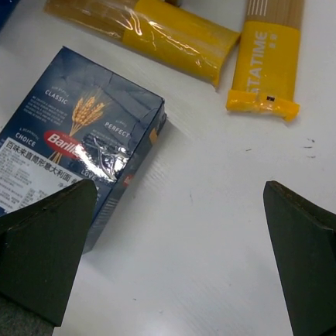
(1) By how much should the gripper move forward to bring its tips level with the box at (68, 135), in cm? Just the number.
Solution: 14
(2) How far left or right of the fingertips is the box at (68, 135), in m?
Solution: left: 0.13
